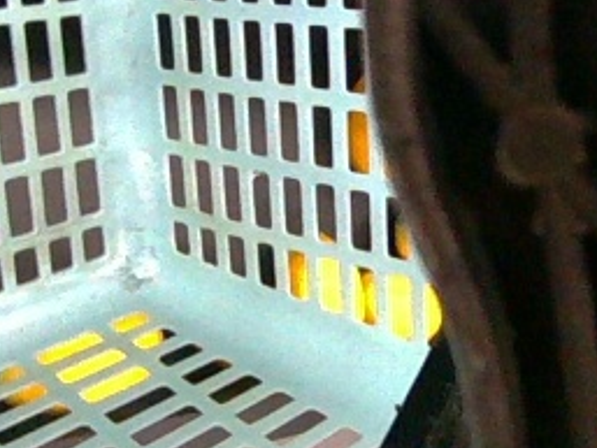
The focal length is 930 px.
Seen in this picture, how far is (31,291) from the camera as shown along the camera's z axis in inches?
14.15

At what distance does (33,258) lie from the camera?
1.176 feet

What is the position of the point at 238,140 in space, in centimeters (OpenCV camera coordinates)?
(-2.1, -3.0, 33.7)

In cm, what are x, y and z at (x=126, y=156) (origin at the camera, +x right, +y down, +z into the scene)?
(-6.4, -2.7, 36.5)

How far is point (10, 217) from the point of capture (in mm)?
348

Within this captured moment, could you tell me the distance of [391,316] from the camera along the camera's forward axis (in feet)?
1.01

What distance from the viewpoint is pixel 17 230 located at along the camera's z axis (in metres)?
0.35

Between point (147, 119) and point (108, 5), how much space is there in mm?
46

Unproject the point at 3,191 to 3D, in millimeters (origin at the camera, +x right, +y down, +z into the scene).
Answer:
(-101, -13, 343)

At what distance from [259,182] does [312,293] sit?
44 mm

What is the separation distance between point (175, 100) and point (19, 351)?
0.359 ft

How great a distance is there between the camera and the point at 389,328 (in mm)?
310

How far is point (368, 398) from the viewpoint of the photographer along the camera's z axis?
0.31 metres

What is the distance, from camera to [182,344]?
1.160 feet

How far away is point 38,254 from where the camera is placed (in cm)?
35.9
